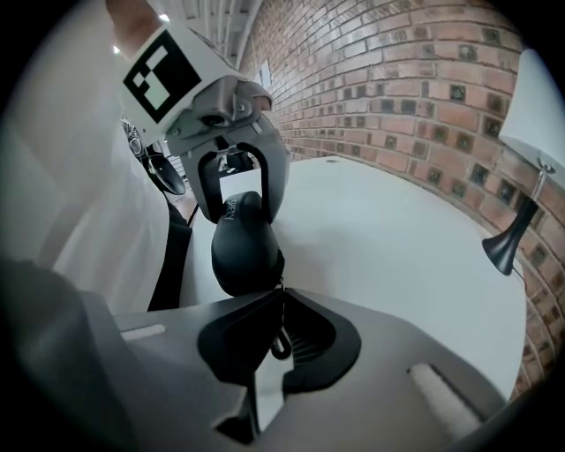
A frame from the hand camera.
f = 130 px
real distance the spot at pixel x=249, y=165 to the spot at pixel x=195, y=266 (centimetres): 179
depth to the spot at pixel x=305, y=101 (centimetres): 62
nearer item, the spot at pixel x=195, y=266 vs the spot at pixel x=249, y=165: spot at pixel x=195, y=266
depth to the spot at pixel x=343, y=236 (centimetres): 19
the spot at pixel x=294, y=123 or the spot at pixel x=297, y=284 in front: spot at pixel x=297, y=284
range the spot at pixel x=305, y=101 to the spot at pixel x=294, y=123 (centimetres): 21
the spot at pixel x=226, y=113 depth (centimetres): 8
real distance the spot at pixel x=343, y=236 to the spot at pixel x=226, y=113 (centimetres): 20
